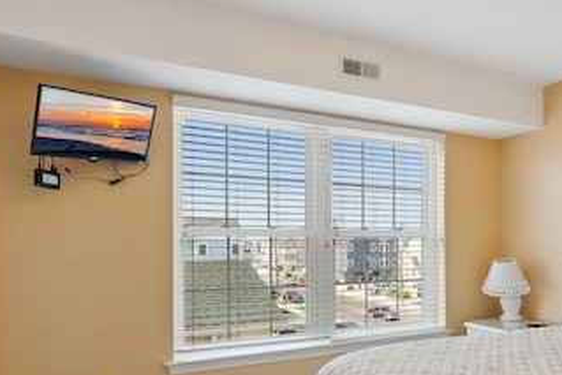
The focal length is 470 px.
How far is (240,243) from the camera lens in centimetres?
310

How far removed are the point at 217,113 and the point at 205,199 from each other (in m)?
0.54

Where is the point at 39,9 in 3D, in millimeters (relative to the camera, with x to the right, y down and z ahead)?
(-1044, -772, 2361)

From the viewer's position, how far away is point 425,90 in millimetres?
3078

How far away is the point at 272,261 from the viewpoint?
3.17 m

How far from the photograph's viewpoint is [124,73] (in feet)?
8.83

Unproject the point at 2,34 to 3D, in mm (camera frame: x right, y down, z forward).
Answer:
(-1169, -641, 2299)

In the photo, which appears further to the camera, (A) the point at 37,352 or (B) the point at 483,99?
(B) the point at 483,99

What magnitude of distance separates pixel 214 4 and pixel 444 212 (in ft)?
7.35

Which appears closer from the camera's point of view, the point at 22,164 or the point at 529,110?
the point at 22,164

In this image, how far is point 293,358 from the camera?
3.04m

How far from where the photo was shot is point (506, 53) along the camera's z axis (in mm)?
2958

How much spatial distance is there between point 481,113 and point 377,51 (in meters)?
0.90

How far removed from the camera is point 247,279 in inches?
122

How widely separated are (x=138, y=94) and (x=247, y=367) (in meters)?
1.76

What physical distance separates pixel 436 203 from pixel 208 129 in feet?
6.04

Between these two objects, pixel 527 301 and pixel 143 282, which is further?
pixel 527 301

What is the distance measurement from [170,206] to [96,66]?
2.71 feet

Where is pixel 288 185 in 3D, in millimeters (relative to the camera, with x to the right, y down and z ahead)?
(69, 0, 3242)

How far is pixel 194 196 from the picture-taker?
3016 millimetres

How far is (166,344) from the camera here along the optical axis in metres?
2.80
